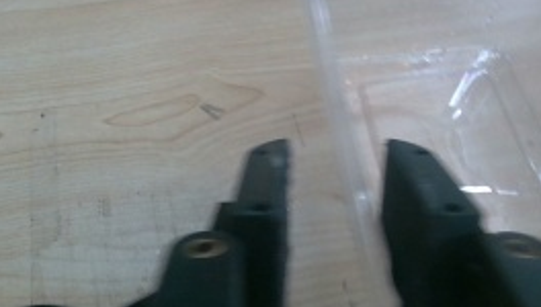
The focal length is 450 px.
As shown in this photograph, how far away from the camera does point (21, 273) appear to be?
0.149 m

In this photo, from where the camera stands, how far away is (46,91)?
0.183m

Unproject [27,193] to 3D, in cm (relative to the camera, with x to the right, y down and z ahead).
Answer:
(-8.6, 1.4, 16.2)

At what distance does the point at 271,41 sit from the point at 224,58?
0.022m

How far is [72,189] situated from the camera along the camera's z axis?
163mm

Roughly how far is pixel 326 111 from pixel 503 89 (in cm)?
7.6

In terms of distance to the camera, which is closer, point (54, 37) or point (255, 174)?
point (255, 174)

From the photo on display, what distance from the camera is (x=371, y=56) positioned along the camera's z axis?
190 mm

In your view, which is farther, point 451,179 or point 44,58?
point 44,58

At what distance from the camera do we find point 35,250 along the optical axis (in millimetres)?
152

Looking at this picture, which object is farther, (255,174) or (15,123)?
(15,123)

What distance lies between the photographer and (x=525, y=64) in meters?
0.188

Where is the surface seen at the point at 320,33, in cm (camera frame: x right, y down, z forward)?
(2.2, -5.3, 19.6)

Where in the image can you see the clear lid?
[494,50]

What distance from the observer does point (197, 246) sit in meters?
0.074

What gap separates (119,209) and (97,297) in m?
0.030

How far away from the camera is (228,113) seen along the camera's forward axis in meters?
0.177

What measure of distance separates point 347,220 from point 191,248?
0.303 feet
